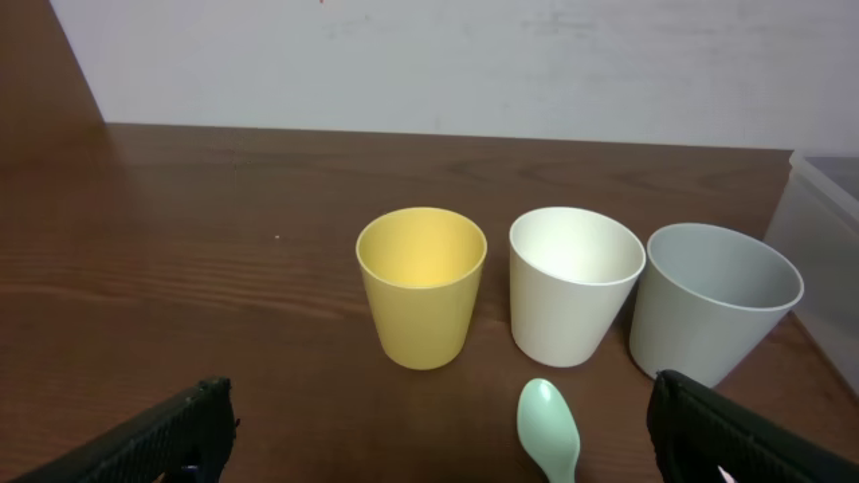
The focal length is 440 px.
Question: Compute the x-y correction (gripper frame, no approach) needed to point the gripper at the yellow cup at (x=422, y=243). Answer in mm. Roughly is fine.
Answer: 7 mm left and 57 mm down

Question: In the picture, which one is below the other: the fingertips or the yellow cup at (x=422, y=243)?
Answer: the fingertips

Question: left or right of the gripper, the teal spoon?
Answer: right

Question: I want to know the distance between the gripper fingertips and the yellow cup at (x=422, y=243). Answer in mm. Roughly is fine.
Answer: about 200 mm

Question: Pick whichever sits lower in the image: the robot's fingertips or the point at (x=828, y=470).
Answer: the point at (x=828, y=470)

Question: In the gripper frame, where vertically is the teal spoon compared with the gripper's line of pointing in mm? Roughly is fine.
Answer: 125 mm down

